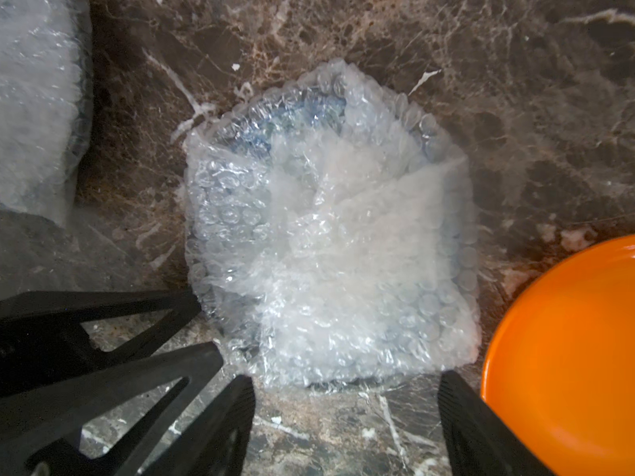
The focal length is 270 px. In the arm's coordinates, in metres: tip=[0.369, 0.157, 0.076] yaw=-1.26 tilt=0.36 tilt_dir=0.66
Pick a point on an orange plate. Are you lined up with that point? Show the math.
Orange plate: pixel (604, 382)
Spot straight below the gripper: (353, 348)
Error right in the image ≈ 0.134 m
Error up in the image ≈ -0.030 m
Image right, in the arm's axes = (cos(yaw), sin(yaw)) = (cos(-1.26), sin(-1.26)) = (0.306, -0.952)
Image up, in the arm's axes = (-sin(yaw), cos(yaw)) = (0.952, 0.306)
Move = error right × image right + error up × image up = 0.134 × (0.306, -0.952) + (-0.030) × (0.952, 0.306) = (0.012, -0.137) m
New position = tip + move = (0.369, 0.157) + (0.012, -0.137) = (0.381, 0.020) m
Distance to move = √(0.012² + (-0.137)²) = 0.138 m
Lined up (within 0.02 m)? 0.138 ≥ 0.02, so no
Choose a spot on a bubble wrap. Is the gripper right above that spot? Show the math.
Bubble wrap: pixel (331, 252)
Spot straight below the gripper: (353, 348)
Error right in the image ≈ -0.011 m
Error up in the image ≈ 0.040 m
Image right, in the arm's axes = (cos(yaw), sin(yaw)) = (cos(-1.26), sin(-1.26)) = (0.306, -0.952)
Image up, in the arm's axes = (-sin(yaw), cos(yaw)) = (0.952, 0.306)
Move = error right × image right + error up × image up = -0.011 × (0.306, -0.952) + 0.040 × (0.952, 0.306) = (0.035, 0.023) m
New position = tip + move = (0.369, 0.157) + (0.035, 0.023) = (0.404, 0.180) m
Distance to move = √(0.035² + 0.023²) = 0.042 m
Lined up (within 0.02 m)? 0.042 ≥ 0.02, so no
